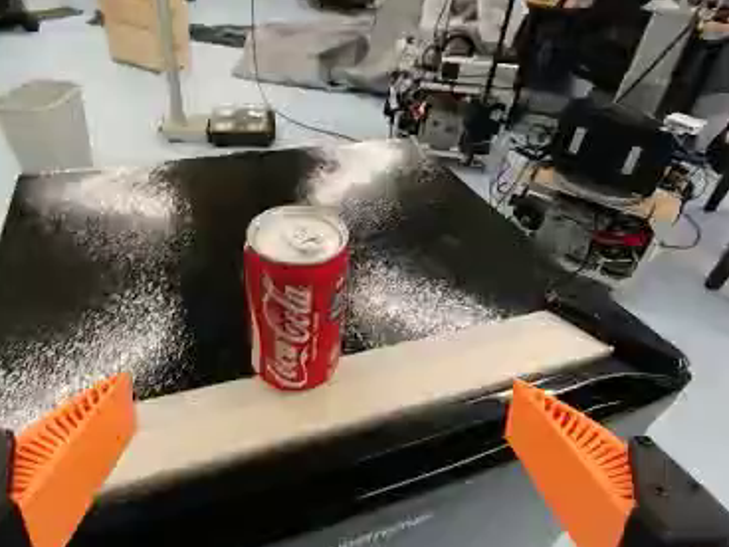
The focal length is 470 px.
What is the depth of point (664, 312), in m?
1.626
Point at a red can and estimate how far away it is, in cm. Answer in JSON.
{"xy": [296, 242], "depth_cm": 24.9}
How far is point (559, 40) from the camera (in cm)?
238.3
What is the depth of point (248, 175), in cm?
53.7
